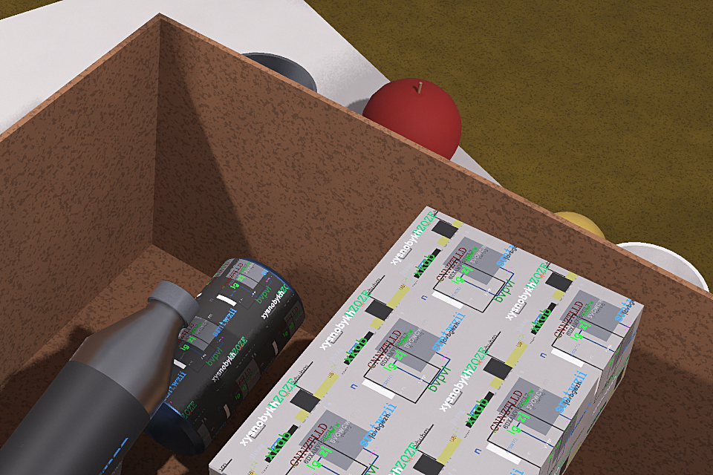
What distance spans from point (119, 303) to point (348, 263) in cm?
18.3

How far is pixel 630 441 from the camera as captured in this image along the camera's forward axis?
89.5 cm

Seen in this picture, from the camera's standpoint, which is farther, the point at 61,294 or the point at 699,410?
the point at 61,294

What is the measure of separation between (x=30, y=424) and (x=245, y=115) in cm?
25.3

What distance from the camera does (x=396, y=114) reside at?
3.584 ft

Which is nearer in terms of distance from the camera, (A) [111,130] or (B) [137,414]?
(B) [137,414]

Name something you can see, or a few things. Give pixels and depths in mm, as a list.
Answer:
- can [225,352]: 864 mm

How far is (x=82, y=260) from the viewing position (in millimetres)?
962

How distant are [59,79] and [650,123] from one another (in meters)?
1.650

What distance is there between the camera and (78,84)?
0.845 m

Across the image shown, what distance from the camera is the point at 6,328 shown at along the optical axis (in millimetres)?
911

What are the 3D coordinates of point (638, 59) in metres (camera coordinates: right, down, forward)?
(0.562, -0.355, 2.739)

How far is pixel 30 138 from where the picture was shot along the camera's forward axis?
0.826m

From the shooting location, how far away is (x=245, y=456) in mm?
676

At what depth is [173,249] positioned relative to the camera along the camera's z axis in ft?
3.415

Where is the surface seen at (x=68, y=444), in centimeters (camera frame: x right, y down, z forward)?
(-16.1, 11.6, 76.9)

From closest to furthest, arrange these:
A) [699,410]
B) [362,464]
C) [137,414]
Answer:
1. [362,464]
2. [137,414]
3. [699,410]

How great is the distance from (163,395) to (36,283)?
0.160m
